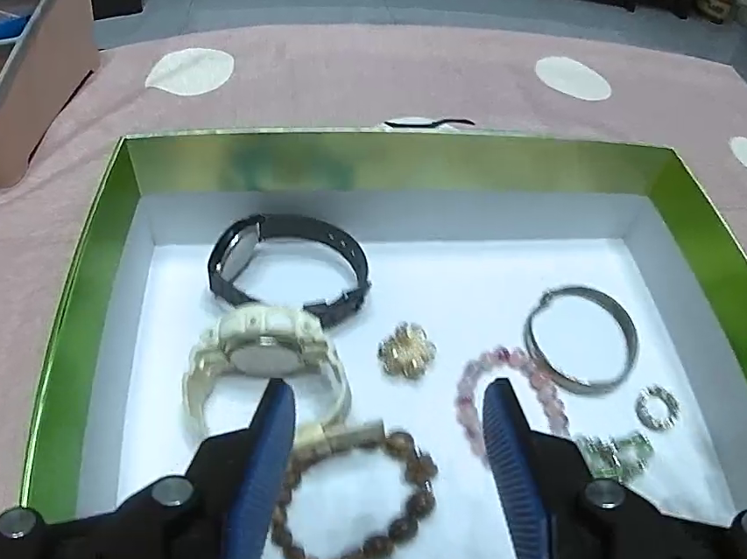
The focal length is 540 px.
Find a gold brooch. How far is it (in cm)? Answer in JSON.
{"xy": [407, 349], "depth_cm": 22.9}
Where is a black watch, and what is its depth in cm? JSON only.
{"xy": [291, 259], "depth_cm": 26.7}
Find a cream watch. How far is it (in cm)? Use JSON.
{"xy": [263, 356], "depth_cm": 20.3}
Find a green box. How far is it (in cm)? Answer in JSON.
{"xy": [70, 330], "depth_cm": 15.6}
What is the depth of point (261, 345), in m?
0.197
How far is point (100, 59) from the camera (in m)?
0.387
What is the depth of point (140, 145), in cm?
21.5
